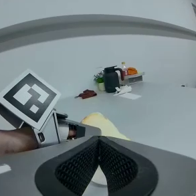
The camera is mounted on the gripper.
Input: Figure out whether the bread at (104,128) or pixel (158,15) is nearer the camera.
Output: the bread at (104,128)
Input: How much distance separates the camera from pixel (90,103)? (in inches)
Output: 28.0 in
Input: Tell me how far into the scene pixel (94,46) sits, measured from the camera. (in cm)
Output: 93.9 cm
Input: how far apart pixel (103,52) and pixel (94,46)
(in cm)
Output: 11.1 cm
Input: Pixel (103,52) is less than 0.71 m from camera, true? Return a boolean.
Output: false
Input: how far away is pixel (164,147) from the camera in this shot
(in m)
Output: 0.242 m
